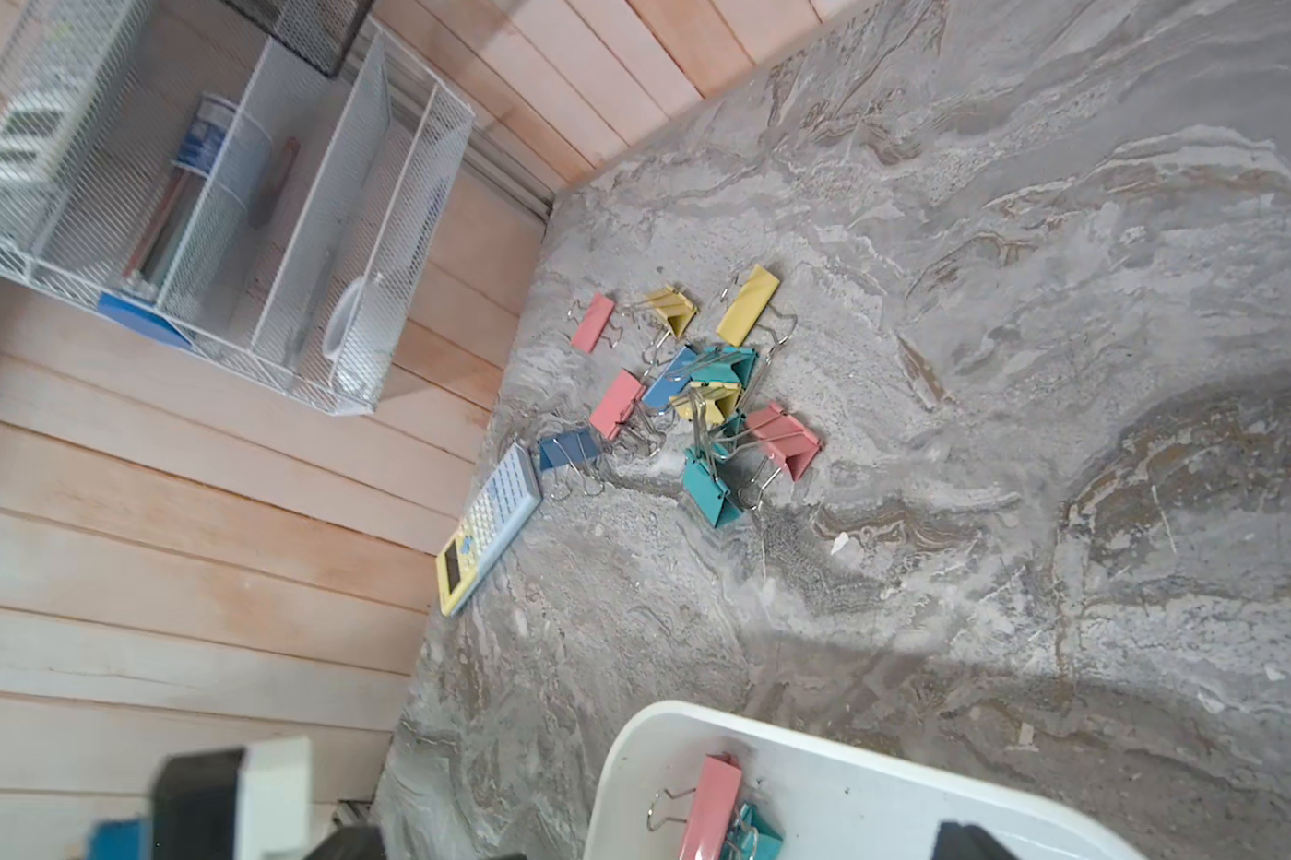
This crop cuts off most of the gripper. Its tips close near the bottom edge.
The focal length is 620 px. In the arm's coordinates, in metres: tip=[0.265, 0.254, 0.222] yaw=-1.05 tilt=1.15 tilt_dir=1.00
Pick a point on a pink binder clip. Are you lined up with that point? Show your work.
Pink binder clip: at (787, 441)
Spot straight below the gripper: (1079, 858)
Offset right in the image ≈ -0.096 m
Offset up in the image ≈ 0.206 m
Image right, in the arm's axes = (cos(yaw), sin(yaw)) = (cos(-1.05), sin(-1.05)) = (0.498, -0.867)
Image up, in the arm's axes = (-sin(yaw), cos(yaw)) = (0.867, 0.498)
Move = offset right × image right + offset up × image up = -0.096 × (0.498, -0.867) + 0.206 × (0.867, 0.498) = (0.131, 0.186) m
Goal = tip + move = (0.265, 0.254) + (0.131, 0.186) = (0.396, 0.440) m
Distance to move = √(0.131² + 0.186²) = 0.228 m
Lined up (within 0.02 m)? 0.228 ≥ 0.02, so no
